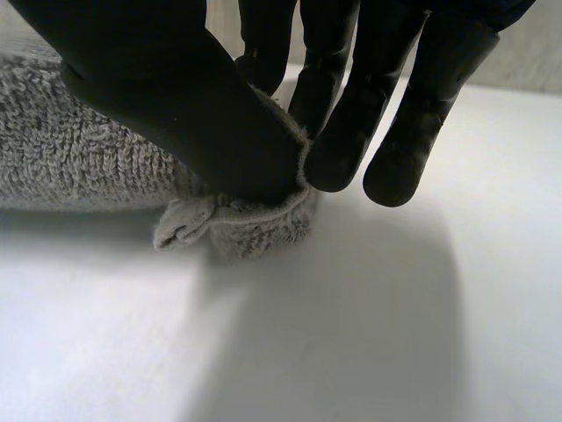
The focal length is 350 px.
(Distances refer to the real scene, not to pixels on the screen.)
The direct distance between the spot at pixel (x=539, y=73) and the spot at pixel (x=513, y=58) works out to 45 millimeters.
From the viewpoint of this photo, the spot at pixel (x=295, y=65) is 593 millimeters away.
In this image, the depth of the spot at pixel (x=539, y=73) is roughly 511 millimeters.
The distance of the spot at pixel (x=506, y=111) from the spot at pixel (x=294, y=66) is about 327 millimeters.
The direct distance between the spot at pixel (x=541, y=64) and the spot at pixel (x=514, y=67) works out to 34 millimeters.
The spot at pixel (x=513, y=58) lies at roughly 510 millimeters from the camera.
